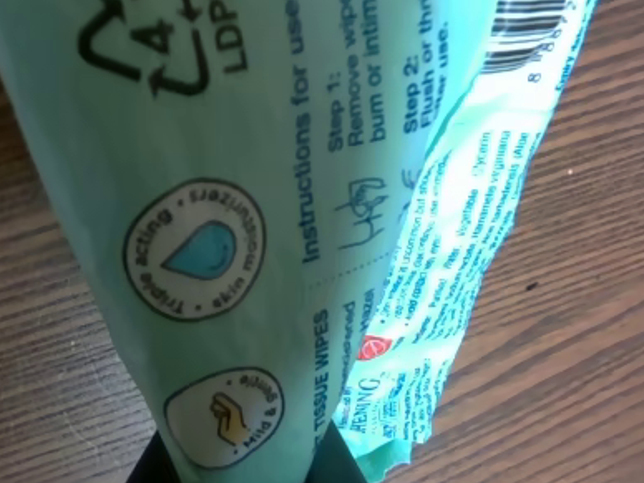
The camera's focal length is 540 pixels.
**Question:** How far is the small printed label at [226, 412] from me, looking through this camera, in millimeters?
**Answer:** 63 millimeters

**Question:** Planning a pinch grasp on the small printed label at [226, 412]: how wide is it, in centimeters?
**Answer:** 1.4 centimeters

